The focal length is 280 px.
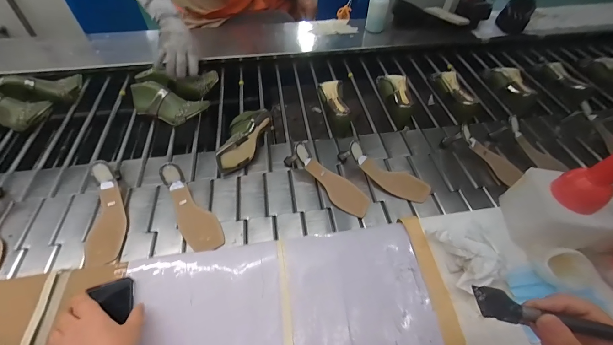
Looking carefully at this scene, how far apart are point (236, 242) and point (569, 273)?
0.613 m

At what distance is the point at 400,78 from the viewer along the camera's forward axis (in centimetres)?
85.5

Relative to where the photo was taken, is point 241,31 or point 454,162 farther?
point 241,31

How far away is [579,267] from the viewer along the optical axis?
0.495 metres

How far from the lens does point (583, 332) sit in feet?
0.893

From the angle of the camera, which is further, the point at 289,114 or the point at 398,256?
the point at 289,114

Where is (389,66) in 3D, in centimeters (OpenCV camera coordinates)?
(29.0, -37.2, 99.2)

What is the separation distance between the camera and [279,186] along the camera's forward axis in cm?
68.7

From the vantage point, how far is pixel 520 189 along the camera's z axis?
0.529 metres

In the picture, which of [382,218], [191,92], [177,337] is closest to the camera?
[177,337]

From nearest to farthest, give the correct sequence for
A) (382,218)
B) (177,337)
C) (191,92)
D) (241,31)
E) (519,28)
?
1. (177,337)
2. (382,218)
3. (191,92)
4. (519,28)
5. (241,31)

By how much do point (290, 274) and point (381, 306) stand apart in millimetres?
164

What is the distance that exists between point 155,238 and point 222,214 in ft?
0.469

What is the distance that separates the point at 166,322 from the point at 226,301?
0.306 feet

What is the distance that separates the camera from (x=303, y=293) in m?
0.486

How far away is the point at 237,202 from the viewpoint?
0.659 meters

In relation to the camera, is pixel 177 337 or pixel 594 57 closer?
pixel 177 337

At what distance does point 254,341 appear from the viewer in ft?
1.480

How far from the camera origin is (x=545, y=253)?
19.63 inches

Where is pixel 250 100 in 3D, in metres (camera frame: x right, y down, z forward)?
(-0.176, -0.228, 0.894)

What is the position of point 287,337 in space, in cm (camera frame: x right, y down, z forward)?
(-3.0, 26.5, 45.4)

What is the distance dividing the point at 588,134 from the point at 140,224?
1.169m

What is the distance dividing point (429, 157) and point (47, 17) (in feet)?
4.693
